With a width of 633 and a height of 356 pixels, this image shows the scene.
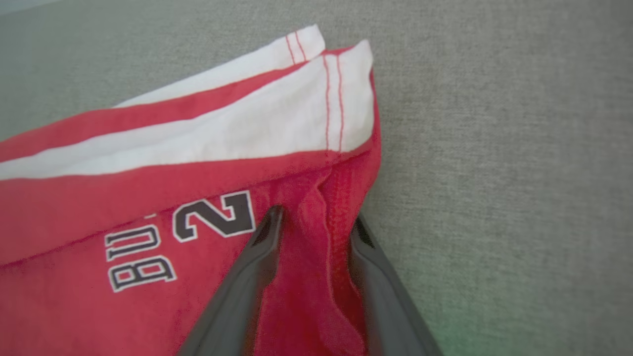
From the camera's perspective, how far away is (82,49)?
0.161m

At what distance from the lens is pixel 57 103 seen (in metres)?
0.151

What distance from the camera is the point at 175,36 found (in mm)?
141

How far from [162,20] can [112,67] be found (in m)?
0.043

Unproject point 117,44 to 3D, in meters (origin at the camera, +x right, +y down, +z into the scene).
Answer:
(-0.129, -0.091, 0.153)

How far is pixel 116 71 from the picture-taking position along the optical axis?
14.6 cm

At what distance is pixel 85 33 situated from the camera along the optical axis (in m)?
0.166

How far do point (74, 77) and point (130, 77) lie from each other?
53mm

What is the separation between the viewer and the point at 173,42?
0.459ft

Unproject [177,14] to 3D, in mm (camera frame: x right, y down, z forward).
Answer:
(-85, -105, 146)

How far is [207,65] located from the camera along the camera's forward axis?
129mm

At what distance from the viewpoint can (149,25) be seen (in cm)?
14.9

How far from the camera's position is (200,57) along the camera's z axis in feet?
0.433

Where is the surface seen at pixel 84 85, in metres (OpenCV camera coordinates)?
(-0.147, -0.063, 0.150)

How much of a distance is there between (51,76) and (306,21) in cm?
18.6
